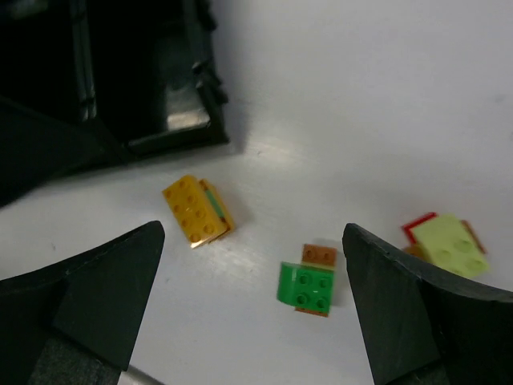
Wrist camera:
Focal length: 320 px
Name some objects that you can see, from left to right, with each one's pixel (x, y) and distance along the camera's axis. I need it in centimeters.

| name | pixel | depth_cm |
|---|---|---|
| black plastic bin | [142, 79] | 37.7 |
| yellow toy brick | [195, 205] | 29.3 |
| green toy brick | [301, 286] | 26.1 |
| lime green toy brick | [444, 241] | 24.0 |

